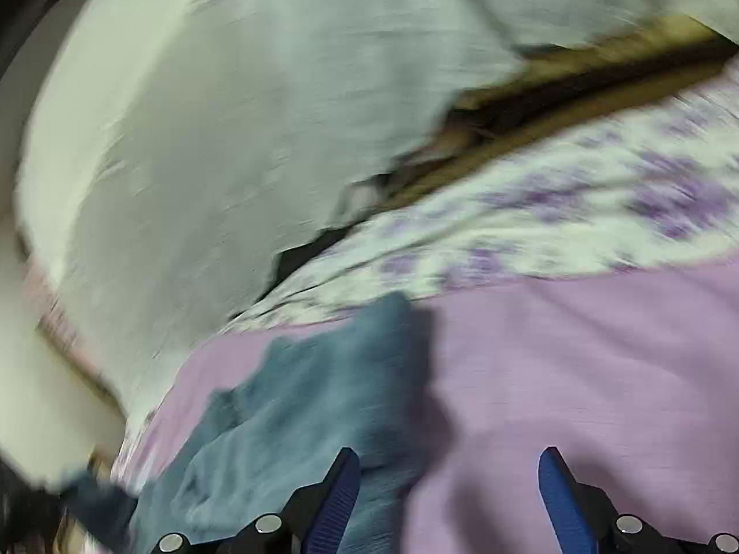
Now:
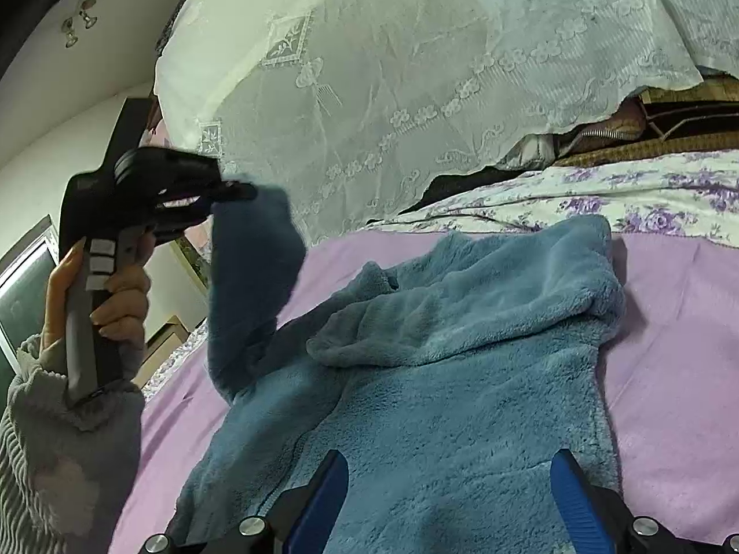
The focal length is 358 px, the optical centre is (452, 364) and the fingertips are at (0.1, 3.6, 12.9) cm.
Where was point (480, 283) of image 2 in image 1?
[283, 421]
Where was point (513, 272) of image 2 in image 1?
[310, 400]
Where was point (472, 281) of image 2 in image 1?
[276, 420]
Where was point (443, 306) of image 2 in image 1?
[257, 455]
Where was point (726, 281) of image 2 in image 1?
[558, 344]
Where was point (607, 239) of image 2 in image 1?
[399, 327]
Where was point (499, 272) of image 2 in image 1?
[298, 404]
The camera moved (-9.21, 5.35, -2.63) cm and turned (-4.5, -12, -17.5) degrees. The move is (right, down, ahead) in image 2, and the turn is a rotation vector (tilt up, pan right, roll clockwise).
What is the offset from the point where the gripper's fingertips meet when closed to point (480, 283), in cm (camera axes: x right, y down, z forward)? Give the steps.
Same point in image 1: (283, 421)
Lens distortion: too large to triangulate
Depth by eye ~ 27.1 cm
Right of the camera = (x - centre x) * depth / focal length = (480 - 452) * 27.1 / 358 = 2.1 cm
Down from the camera = (y - centre y) * depth / focal length = (283 - 364) * 27.1 / 358 = -6.1 cm
Offset = (right, down, depth) - fingertips = (2.1, -6.1, 27.1) - (0.1, 3.6, 12.9) = (2.0, -9.7, 14.2) cm
Is that point where the fingertips would close? no
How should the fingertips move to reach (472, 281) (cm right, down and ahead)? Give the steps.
Same point in image 1: (276, 420)
Lens distortion: too large to triangulate
Depth by eye ~ 27.5 cm
Right of the camera = (x - centre x) * depth / focal length = (472 - 452) * 27.5 / 358 = 1.5 cm
Down from the camera = (y - centre y) * depth / focal length = (281 - 364) * 27.5 / 358 = -6.4 cm
Offset = (right, down, depth) - fingertips = (1.5, -6.4, 27.5) - (0.1, 3.6, 12.9) = (1.4, -10.0, 14.6) cm
Is that point where the fingertips would close? no
